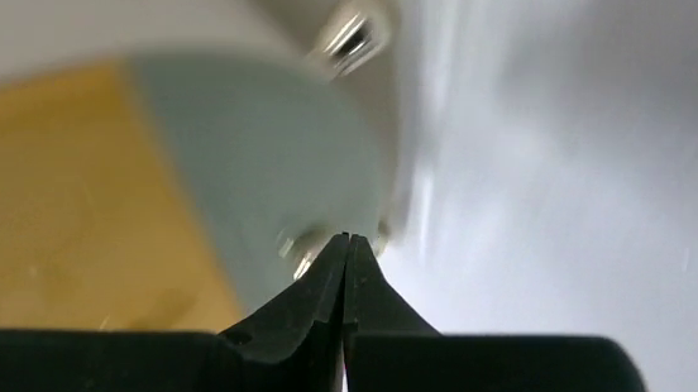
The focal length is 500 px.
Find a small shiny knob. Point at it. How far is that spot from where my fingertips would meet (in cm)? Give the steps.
Where the fingertips would meet: pixel (349, 247), depth ~ 14.9 cm
Small shiny knob: pixel (359, 29), depth ~ 17.3 cm
Forward = object depth - fingertip depth = 17.3 - 14.9 = 2.4 cm
Right of the fingertips ~ 0.3 cm
Down from the fingertips ~ -7.3 cm
Straight-line distance = sqrt(forward**2 + right**2 + down**2) = sqrt(2.4**2 + 0.3**2 + (-7.3)**2) = 7.7 cm
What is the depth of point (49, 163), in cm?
12.2
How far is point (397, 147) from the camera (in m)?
0.221
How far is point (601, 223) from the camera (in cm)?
14.0
